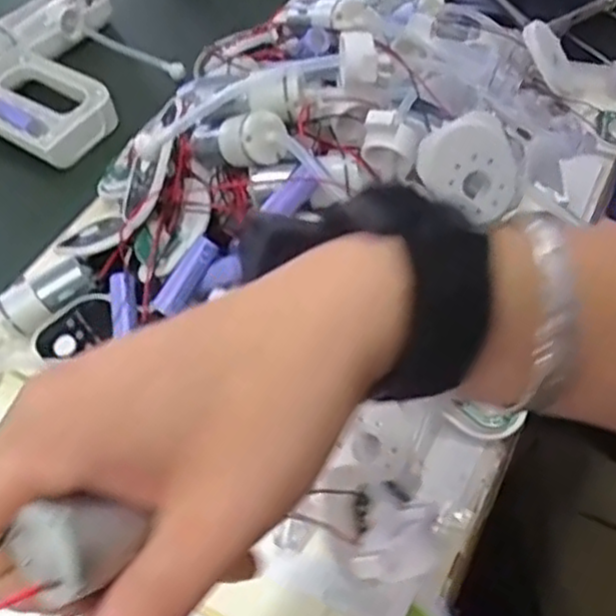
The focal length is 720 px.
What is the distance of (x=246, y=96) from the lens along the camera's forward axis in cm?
40.3

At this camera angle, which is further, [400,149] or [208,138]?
[208,138]

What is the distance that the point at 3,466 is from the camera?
162mm

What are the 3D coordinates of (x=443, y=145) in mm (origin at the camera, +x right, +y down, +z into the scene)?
(71, -84, 377)

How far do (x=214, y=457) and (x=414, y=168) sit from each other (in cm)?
25.7

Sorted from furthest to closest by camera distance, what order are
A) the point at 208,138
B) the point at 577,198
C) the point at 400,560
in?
the point at 577,198
the point at 208,138
the point at 400,560

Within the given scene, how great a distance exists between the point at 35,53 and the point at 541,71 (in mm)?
439

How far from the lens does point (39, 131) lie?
62.1 cm

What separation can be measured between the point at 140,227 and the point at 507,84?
0.227 m

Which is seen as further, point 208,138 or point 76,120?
point 76,120

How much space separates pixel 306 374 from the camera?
6.60 inches

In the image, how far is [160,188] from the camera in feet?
1.398

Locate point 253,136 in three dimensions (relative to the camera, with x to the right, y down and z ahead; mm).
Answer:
(-27, -88, 389)

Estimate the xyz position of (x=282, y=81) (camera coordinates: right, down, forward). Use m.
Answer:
(-0.012, -0.119, 0.399)

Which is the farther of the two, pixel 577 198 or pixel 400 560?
pixel 577 198

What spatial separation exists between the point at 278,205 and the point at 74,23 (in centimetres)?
44.5

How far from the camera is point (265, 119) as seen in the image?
388 mm

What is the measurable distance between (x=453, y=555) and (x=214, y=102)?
27.1cm

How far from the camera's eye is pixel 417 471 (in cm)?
36.8

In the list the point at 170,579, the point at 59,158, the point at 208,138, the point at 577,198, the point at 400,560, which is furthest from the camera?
the point at 59,158

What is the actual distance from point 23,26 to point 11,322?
0.376 metres

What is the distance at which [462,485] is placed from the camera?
0.366 meters

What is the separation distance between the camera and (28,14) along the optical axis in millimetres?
723
